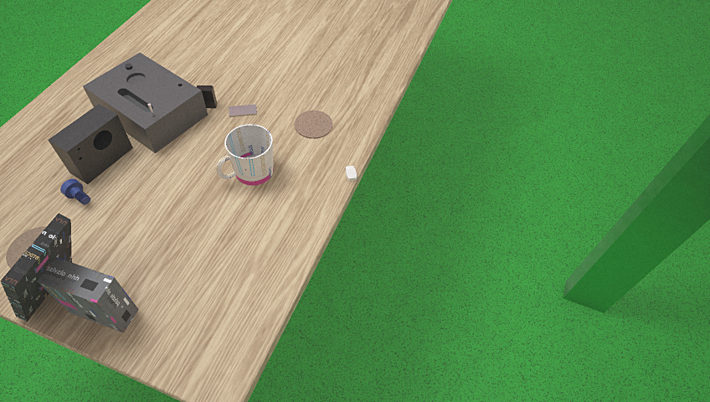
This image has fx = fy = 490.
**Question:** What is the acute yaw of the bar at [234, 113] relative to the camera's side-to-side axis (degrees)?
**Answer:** ~11 deg

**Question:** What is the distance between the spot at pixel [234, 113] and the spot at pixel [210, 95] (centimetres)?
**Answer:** ~6.6cm

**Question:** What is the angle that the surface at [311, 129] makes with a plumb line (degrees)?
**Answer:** ~90 deg

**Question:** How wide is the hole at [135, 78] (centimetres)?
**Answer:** ~4.2cm

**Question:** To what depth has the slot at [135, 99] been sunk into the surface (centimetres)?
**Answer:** ~2.0cm

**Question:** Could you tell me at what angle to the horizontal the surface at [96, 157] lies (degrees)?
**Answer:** ~90 deg

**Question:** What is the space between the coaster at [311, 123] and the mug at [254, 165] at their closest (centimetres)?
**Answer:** ~10.3cm

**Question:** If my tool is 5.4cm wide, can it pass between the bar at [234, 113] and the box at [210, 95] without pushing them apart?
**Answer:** nope

